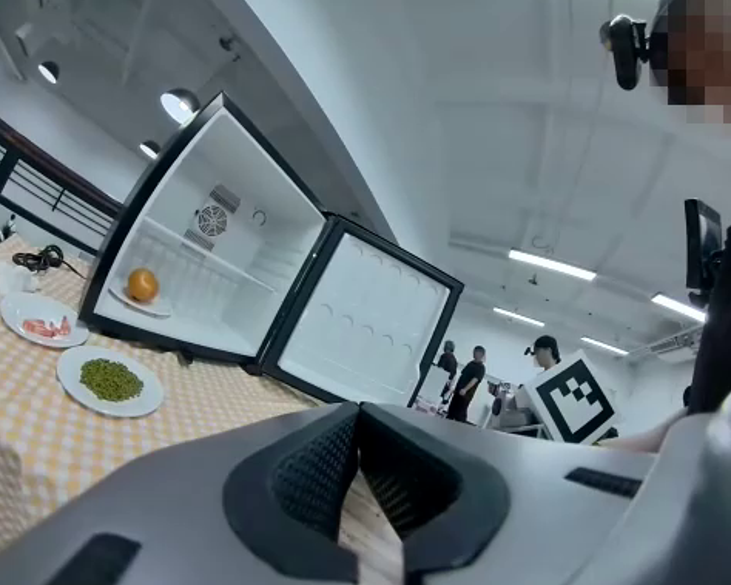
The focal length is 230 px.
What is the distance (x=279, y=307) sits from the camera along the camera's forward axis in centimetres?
58.5

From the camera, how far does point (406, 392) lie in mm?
606

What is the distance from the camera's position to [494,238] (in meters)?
3.947

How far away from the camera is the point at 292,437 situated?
0.072 meters

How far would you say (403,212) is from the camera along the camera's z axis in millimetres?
2692

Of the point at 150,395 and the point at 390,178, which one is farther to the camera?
the point at 390,178

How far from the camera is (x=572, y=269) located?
285.8 cm

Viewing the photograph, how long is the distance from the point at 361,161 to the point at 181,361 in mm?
1915

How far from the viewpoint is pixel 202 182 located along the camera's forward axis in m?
0.496

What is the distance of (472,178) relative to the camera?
3.024 meters

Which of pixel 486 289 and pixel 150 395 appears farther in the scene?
pixel 486 289

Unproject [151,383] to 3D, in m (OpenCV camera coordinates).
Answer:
(-0.332, 0.146, 0.271)

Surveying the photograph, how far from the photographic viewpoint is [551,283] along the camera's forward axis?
12.848 feet

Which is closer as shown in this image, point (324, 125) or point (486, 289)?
point (324, 125)

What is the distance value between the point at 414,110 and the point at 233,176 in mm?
2500

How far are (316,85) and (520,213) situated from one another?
10.972ft

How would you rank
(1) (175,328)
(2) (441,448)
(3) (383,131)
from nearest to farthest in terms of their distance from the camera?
(2) (441,448) < (1) (175,328) < (3) (383,131)

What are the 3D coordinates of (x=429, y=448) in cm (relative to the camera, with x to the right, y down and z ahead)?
(2.1, 5.1, 6.8)

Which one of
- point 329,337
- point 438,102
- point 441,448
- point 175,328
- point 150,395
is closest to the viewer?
point 441,448

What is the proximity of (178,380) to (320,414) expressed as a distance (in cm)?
40.9

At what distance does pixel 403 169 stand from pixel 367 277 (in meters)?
2.264

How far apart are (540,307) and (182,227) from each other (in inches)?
252.36

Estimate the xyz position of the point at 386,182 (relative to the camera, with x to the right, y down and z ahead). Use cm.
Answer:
(21.6, -110.4, 220.9)
